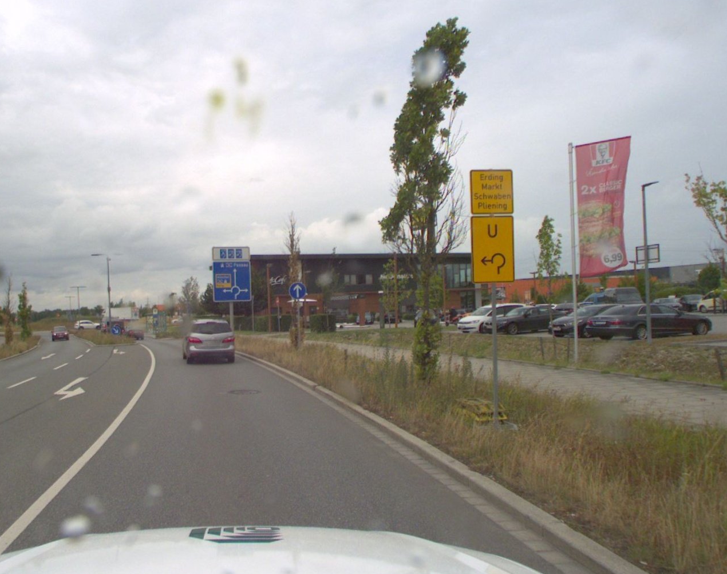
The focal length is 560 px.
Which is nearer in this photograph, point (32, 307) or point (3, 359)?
point (3, 359)

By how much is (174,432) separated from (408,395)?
365 cm

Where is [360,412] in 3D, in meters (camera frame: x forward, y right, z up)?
(8.47, -0.11, -1.86)

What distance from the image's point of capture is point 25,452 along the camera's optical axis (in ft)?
18.7

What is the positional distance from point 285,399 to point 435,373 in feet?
9.06

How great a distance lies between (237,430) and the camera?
740 cm

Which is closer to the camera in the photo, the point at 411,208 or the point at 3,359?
the point at 411,208

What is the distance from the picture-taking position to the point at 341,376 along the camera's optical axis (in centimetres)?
1190

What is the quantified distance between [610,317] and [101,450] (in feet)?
75.9

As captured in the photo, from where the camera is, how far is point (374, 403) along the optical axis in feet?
29.8

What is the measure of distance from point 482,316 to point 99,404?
27926 millimetres

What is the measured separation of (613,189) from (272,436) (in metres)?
15.3

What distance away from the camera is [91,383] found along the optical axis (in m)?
13.1

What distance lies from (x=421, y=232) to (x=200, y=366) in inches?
415

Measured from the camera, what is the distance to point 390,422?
25.4 ft

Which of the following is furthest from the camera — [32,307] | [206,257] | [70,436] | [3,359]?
[32,307]

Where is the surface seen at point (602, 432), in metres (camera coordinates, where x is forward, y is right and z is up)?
(7.30, 2.65, -1.70)

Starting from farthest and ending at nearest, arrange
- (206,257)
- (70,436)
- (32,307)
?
(32,307), (206,257), (70,436)

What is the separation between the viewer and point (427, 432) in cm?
693

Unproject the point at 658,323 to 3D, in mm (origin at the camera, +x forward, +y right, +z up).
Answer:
(25788, 11234, -1546)

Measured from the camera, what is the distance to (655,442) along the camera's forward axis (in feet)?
20.0

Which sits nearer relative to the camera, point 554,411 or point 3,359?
point 554,411

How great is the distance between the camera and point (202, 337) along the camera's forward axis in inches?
719
